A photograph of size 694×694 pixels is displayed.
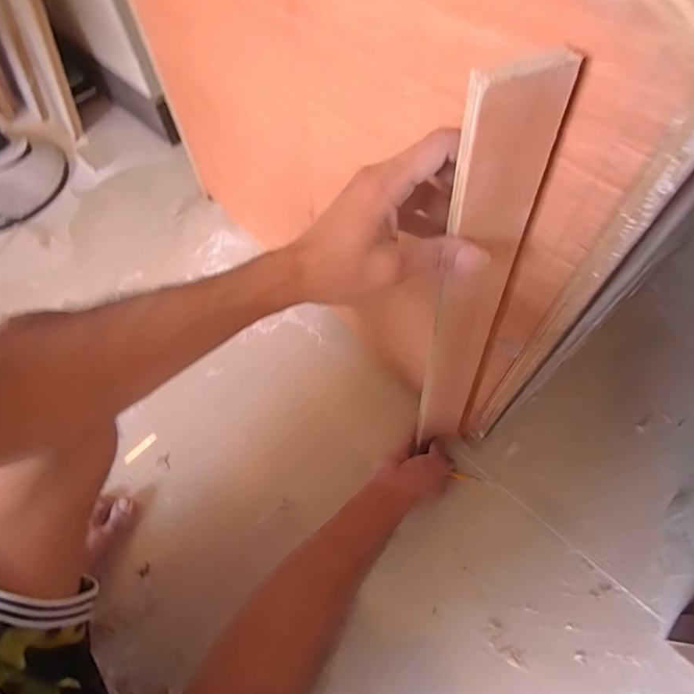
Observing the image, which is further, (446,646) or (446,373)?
(446,646)

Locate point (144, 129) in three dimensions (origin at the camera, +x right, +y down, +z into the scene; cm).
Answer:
(-45.4, -48.5, 102.2)

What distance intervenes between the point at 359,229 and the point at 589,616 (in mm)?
565

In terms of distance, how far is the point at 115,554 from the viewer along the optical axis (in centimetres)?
59.4

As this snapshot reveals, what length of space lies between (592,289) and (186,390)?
602 millimetres

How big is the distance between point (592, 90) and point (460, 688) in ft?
1.994

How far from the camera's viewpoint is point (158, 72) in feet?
2.237

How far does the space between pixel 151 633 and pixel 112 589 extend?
0.258ft

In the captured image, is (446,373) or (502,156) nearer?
(502,156)

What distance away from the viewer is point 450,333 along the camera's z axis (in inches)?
15.97

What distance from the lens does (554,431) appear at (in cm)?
66.5

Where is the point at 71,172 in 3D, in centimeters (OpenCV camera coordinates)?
(-58.4, -36.7, 96.2)

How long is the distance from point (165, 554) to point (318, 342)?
0.385m

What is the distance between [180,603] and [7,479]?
32.9 cm

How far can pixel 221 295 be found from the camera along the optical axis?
294 millimetres

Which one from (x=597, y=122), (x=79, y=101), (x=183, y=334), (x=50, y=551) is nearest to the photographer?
(x=597, y=122)

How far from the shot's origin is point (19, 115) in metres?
1.077

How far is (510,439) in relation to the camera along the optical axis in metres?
0.664

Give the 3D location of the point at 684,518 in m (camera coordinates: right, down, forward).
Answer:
(0.455, 0.232, 0.603)

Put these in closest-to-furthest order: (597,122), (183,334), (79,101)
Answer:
(597,122), (183,334), (79,101)

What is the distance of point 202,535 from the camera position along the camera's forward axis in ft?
1.991

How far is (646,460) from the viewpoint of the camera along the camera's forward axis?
0.642 metres

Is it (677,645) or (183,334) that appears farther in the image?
(677,645)
